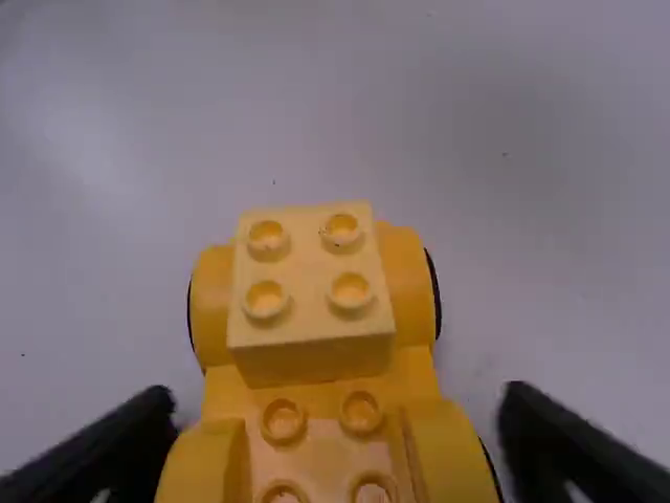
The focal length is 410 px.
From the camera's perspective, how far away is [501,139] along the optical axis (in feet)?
0.577

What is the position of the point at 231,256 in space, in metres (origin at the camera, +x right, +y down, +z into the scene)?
(-0.025, 0.000, 0.098)

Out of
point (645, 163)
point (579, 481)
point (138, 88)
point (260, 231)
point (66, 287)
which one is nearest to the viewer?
point (579, 481)

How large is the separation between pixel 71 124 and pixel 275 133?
105 mm

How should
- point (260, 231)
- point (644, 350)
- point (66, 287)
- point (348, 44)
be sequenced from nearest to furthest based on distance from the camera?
1. point (260, 231)
2. point (644, 350)
3. point (66, 287)
4. point (348, 44)

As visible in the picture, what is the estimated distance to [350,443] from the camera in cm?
7.9

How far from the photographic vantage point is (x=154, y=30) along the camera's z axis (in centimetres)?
27.2

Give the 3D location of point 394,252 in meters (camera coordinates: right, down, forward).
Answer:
(0.013, -0.001, 0.095)

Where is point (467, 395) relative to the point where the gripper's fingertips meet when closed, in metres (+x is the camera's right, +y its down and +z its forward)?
(0.033, 0.001, 0.011)

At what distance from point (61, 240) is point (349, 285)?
126mm

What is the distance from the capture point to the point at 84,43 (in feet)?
0.869

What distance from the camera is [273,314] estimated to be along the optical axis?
7.6 centimetres

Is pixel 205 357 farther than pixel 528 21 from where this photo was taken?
No

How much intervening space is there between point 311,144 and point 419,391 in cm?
12.7

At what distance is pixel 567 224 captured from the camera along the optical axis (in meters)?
0.143

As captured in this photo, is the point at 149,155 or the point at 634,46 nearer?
the point at 149,155

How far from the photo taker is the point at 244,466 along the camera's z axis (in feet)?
0.245

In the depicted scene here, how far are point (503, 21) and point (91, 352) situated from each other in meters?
0.282

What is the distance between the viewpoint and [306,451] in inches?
3.10

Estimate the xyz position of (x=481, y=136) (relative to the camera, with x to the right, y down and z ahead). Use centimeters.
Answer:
(6.3, -5.2, 17.8)

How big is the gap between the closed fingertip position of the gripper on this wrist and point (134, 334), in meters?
0.069

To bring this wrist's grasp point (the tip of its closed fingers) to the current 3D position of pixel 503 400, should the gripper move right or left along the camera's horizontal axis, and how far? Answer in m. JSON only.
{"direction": "right", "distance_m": 0.038}

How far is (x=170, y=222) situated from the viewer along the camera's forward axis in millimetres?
153

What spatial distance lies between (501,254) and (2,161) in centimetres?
21.5

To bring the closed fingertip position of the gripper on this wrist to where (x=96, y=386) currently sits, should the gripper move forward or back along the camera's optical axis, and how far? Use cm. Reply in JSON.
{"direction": "forward", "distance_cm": 1.8}

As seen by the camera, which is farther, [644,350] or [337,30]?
[337,30]

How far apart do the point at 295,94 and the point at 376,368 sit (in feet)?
0.544
